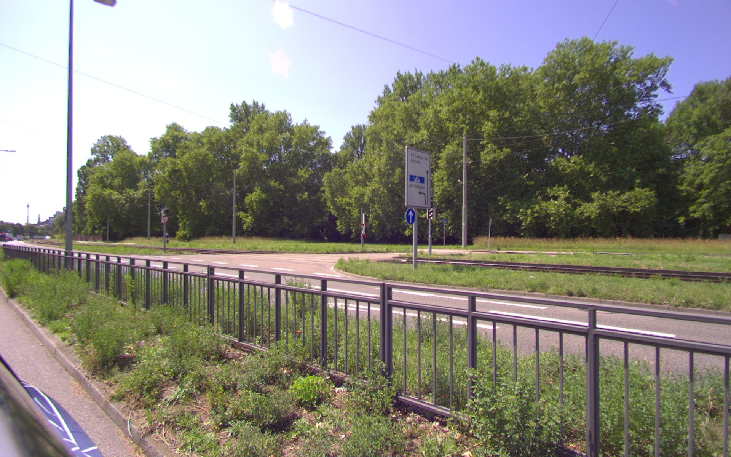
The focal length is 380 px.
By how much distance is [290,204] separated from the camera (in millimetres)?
64224

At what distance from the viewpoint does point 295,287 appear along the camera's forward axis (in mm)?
11398

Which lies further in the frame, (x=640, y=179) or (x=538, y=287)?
(x=640, y=179)

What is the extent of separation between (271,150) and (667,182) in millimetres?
57851

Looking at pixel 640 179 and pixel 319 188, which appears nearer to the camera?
pixel 640 179

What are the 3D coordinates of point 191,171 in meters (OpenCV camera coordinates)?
(-29.96, -9.69, 67.57)

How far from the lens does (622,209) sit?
119 ft

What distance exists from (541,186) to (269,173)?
42830 mm

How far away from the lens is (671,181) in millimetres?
40802

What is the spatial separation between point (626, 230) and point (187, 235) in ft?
218

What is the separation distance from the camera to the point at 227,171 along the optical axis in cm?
7141

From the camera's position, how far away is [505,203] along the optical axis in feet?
134

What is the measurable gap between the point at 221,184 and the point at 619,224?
210ft

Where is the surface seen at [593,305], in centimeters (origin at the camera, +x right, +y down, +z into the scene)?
(540, 175, 878)

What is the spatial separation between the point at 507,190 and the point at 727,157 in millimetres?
27492

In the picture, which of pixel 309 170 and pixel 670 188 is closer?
pixel 670 188

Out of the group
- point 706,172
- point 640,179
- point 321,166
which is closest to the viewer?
point 640,179

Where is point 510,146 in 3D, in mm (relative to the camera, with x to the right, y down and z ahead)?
(17311, -9093, 43695)

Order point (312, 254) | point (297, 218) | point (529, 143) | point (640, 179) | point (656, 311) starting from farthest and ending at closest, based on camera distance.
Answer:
point (297, 218), point (529, 143), point (640, 179), point (312, 254), point (656, 311)

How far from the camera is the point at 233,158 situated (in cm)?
7088

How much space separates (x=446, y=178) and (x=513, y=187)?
735cm

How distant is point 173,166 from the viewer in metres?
67.2

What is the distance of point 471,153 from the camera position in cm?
4426
